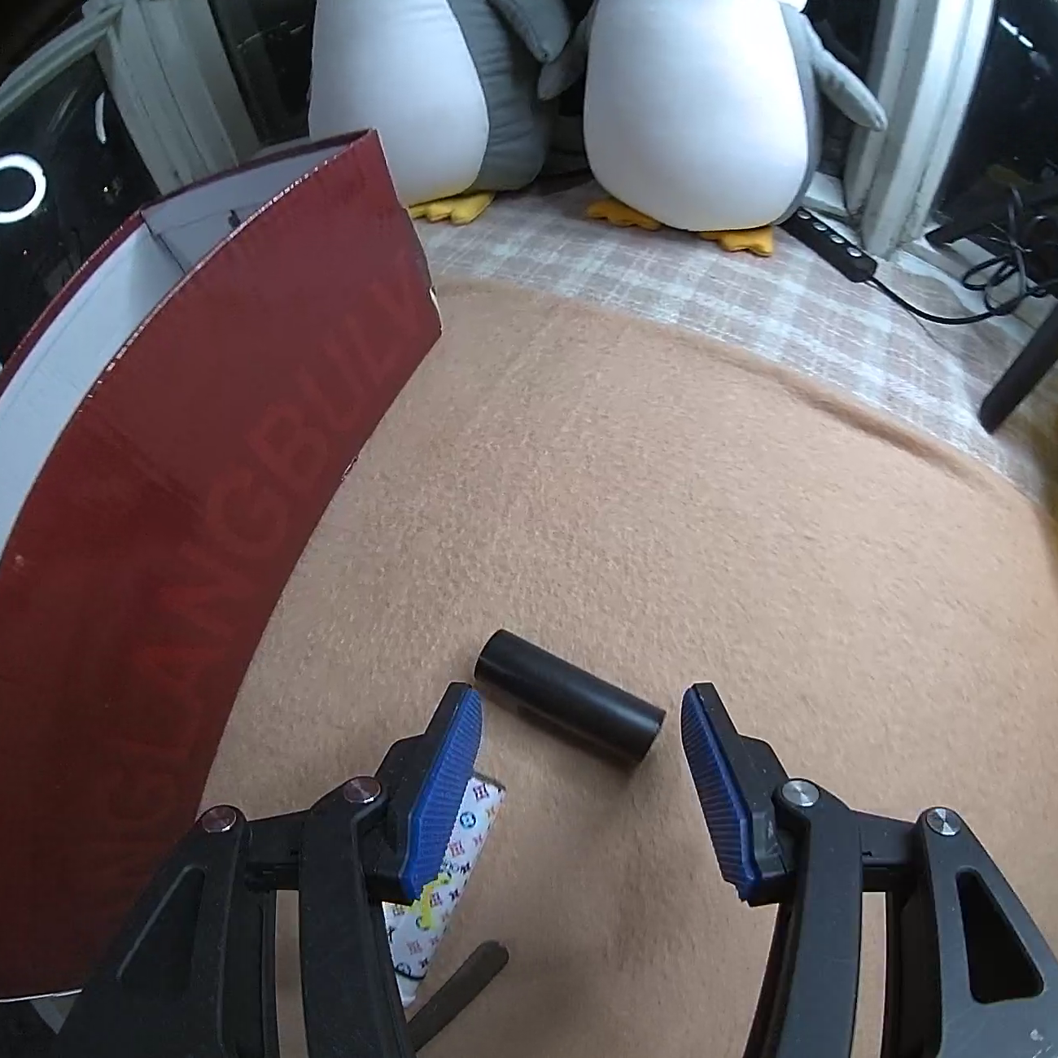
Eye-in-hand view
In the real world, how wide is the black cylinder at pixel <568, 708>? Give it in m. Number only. 0.017
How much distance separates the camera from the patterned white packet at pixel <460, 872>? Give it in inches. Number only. 4.5
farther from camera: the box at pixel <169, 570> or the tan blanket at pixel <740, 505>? tan blanket
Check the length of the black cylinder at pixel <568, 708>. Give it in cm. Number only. 5.2
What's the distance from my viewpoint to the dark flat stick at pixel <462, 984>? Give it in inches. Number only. 4.2
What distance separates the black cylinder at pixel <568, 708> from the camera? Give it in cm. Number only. 12.8
